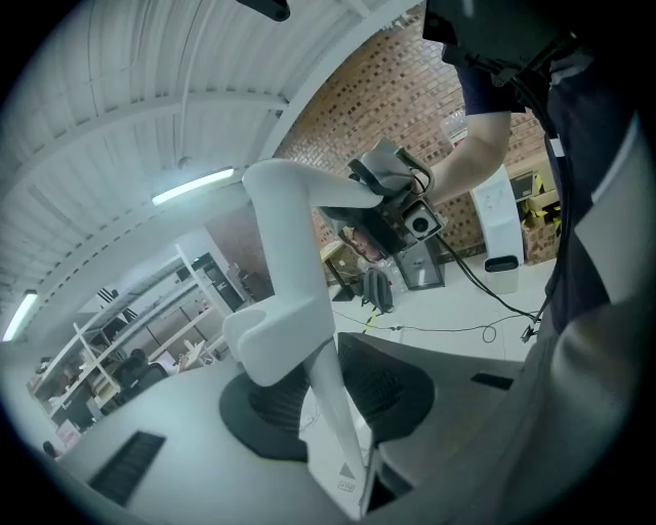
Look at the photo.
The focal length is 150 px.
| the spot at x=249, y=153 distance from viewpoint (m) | 2.36 |
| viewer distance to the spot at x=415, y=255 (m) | 1.32 |
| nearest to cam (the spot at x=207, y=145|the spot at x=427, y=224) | spot at x=427, y=224 |
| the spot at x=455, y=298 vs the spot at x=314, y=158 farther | spot at x=314, y=158 |
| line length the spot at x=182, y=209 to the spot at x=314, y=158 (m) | 2.47 |
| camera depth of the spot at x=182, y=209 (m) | 2.17 |
